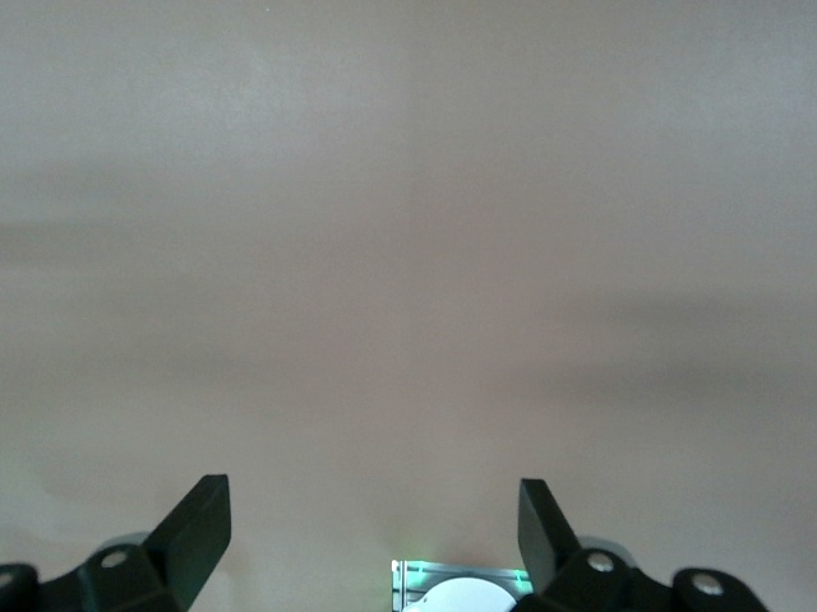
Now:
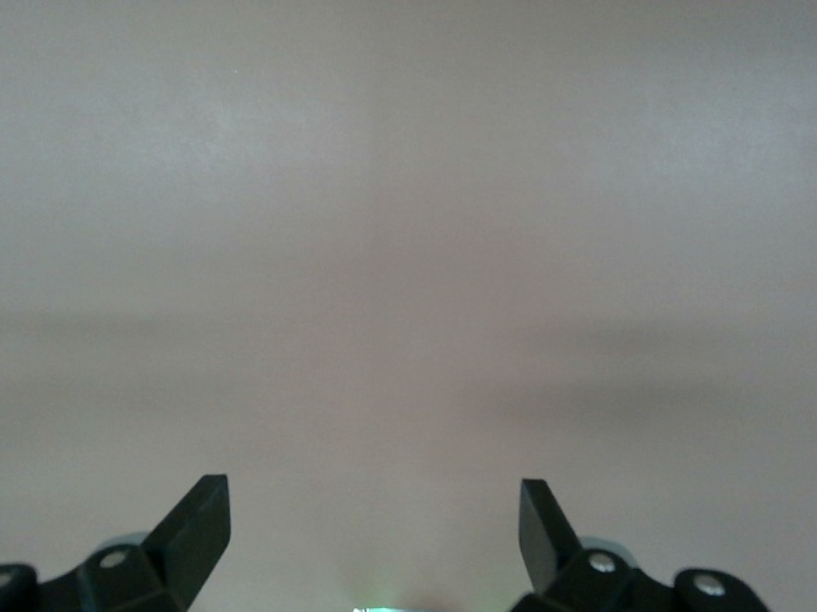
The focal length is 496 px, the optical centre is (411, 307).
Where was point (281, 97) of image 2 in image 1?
[315, 36]
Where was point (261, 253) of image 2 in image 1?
[297, 202]
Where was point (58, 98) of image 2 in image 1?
[91, 46]
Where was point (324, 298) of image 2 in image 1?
[362, 249]
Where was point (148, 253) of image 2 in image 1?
[185, 204]
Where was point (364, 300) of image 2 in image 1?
[402, 250]
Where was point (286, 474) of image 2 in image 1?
[325, 427]
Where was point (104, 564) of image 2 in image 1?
on the gripper
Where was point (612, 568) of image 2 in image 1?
on the gripper
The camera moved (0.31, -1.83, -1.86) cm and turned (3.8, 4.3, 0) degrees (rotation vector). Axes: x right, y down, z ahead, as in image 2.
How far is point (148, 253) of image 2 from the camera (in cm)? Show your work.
Match in image 1: (185, 204)
Lens distortion: small
Without the rotation = (185, 204) rotated by (-3.8, -4.3, 0) degrees = (141, 235)
Parallax in y = 235 - 253 = -18 px
Pixels from centre = 235 - 307 = -72 px
Depth = (focal length × move down - pixels from centre × move ahead) / parallax = (496 × (-1.83) - (-72) × (-1.86)) / (-18) = (-907.68 - 133.92) / (-18) = -1041.6 / (-18) = 57.9 cm
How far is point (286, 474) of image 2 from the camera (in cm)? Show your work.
Match in image 1: (325, 427)
Lens distortion: small
Without the rotation = (325, 427) rotated by (-3.8, -4.3, 0) degrees = (284, 465)
Parallax in y = 465 - 474 = -9 px, too small to triangulate
Depth by eye ≈ 63.0 cm
